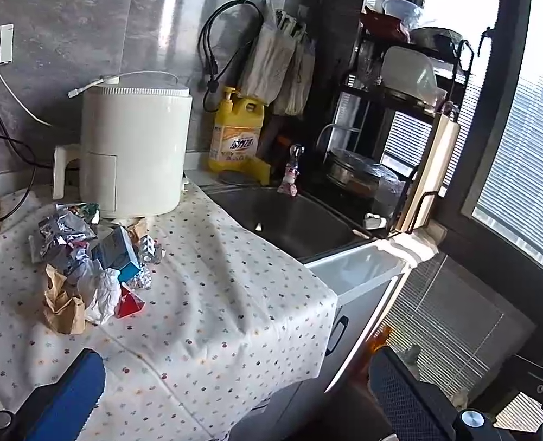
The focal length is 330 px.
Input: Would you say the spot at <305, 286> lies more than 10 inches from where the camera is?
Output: yes
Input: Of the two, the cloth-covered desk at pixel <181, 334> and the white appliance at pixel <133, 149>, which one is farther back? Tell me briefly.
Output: The white appliance, by depth.
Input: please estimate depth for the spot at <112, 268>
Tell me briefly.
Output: Estimated at 15.3 inches.
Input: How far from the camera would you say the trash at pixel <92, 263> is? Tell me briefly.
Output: The camera is 15.9 inches from the trash at pixel <92, 263>.
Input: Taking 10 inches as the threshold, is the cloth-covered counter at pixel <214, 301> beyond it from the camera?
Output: yes
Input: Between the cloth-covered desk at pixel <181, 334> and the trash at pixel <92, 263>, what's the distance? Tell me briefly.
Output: 6.2 inches or so.
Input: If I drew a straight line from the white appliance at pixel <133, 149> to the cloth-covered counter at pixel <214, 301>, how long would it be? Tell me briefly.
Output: They're about 11.8 inches apart.
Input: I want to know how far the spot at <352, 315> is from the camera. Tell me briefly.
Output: Estimated at 28.2 inches.
